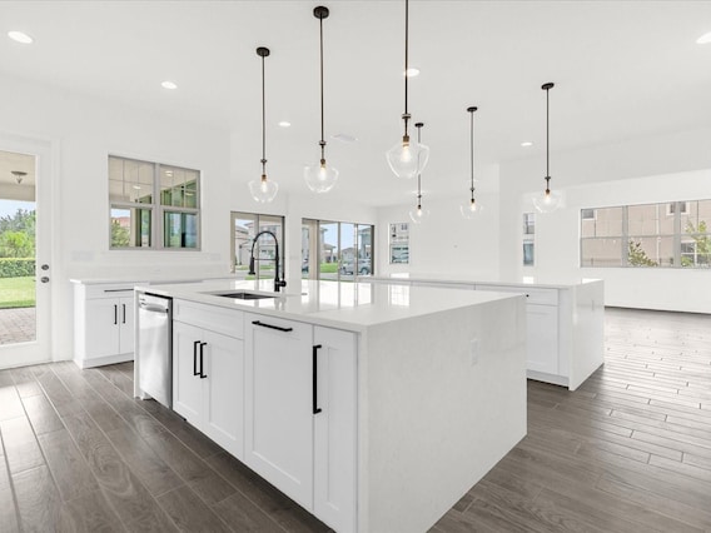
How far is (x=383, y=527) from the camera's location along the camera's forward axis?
137 cm

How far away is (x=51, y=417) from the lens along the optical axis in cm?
252

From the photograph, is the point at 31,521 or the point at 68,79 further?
the point at 68,79

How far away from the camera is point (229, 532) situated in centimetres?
152

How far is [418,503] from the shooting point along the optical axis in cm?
152

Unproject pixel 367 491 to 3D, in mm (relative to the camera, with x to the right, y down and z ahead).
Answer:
(37, 752, 1306)

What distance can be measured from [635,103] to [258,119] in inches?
164

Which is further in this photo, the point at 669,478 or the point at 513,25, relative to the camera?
the point at 513,25

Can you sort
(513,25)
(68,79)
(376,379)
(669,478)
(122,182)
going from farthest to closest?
(122,182), (68,79), (513,25), (669,478), (376,379)

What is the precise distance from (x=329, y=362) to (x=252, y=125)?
168 inches

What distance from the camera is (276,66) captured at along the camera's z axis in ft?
11.1

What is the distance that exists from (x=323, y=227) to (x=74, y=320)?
7.22 metres

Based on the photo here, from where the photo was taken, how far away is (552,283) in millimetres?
3327

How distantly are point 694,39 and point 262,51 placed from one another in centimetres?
334

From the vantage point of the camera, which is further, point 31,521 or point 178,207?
point 178,207

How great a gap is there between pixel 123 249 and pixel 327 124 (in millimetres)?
2828

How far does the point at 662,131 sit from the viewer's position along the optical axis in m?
5.21

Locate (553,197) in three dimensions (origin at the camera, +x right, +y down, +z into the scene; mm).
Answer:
(2292, -805, 4616)

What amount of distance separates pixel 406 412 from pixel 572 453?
1324mm

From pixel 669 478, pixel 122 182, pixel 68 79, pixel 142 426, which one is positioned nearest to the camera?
pixel 669 478

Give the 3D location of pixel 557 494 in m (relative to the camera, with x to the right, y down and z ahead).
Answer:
(0.92, 1.04, 1.81)

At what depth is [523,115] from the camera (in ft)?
15.1

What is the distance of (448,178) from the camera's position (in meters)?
8.13
